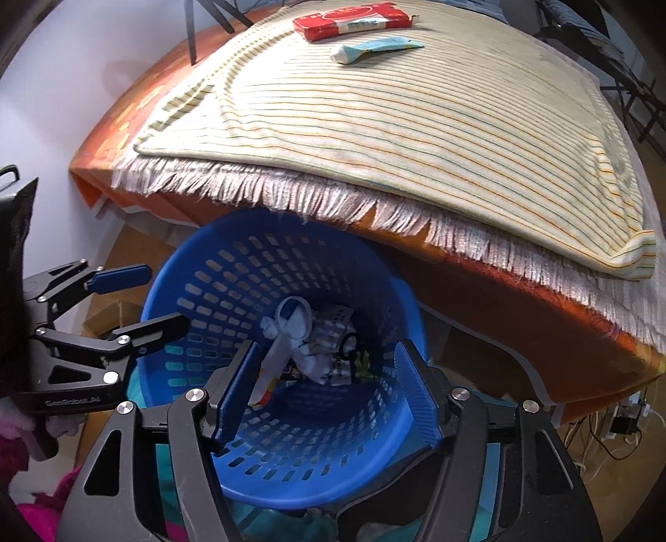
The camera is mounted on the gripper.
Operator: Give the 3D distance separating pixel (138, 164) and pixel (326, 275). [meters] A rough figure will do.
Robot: 0.25
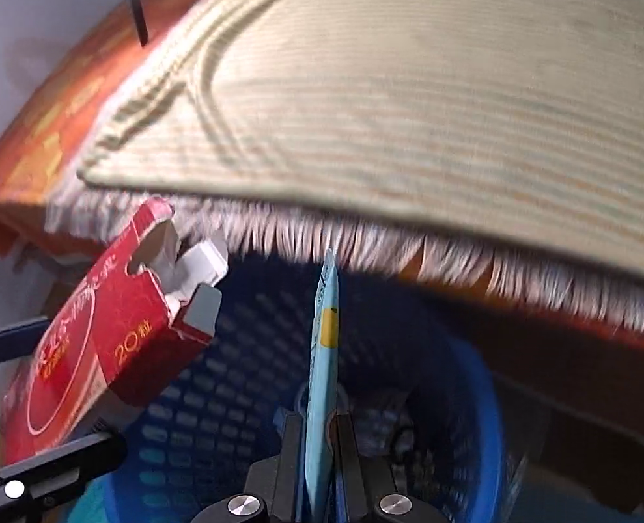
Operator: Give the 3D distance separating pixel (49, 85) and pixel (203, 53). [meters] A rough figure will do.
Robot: 0.50
